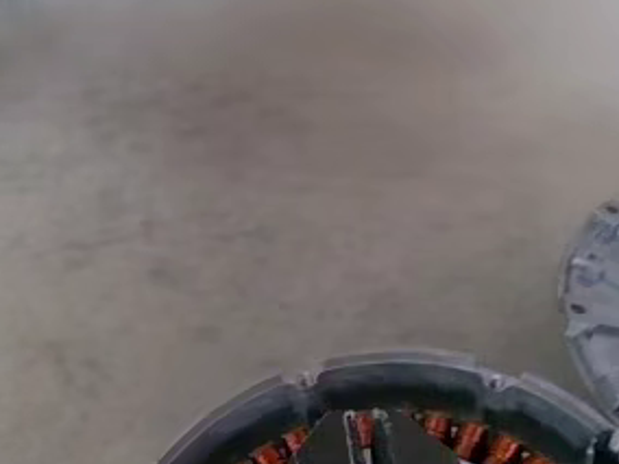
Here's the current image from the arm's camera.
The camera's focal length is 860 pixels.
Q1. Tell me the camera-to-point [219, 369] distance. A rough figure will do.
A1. 7 inches or so.

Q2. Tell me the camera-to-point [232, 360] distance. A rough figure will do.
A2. 7 inches or so.

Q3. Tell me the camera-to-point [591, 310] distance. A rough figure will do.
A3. 6 inches or so.

